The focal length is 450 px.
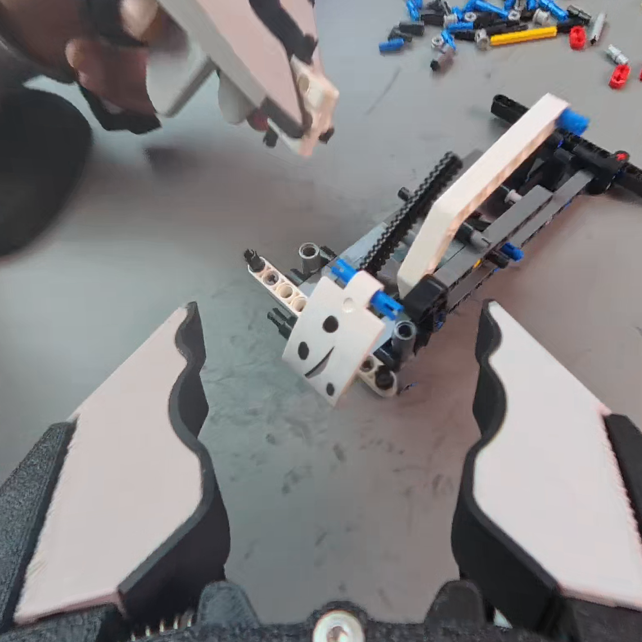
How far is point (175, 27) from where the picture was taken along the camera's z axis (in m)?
0.177

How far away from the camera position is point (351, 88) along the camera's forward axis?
29.5cm

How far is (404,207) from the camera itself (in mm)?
159

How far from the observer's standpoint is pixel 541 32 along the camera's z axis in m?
0.284

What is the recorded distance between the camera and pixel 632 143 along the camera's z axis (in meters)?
0.242

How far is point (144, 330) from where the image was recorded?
0.784 ft

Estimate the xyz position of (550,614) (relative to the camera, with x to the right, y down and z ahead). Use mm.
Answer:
(32, 40, 58)

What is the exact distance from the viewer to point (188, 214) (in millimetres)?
270

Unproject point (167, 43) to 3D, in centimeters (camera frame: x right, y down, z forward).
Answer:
(-5.7, -10.4, 18.2)

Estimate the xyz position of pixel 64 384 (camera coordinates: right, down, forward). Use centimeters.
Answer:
(-12.7, 3.3, 23.2)

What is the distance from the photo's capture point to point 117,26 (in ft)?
0.599

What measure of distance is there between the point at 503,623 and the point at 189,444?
62 mm

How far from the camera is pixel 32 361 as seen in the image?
9.48 inches
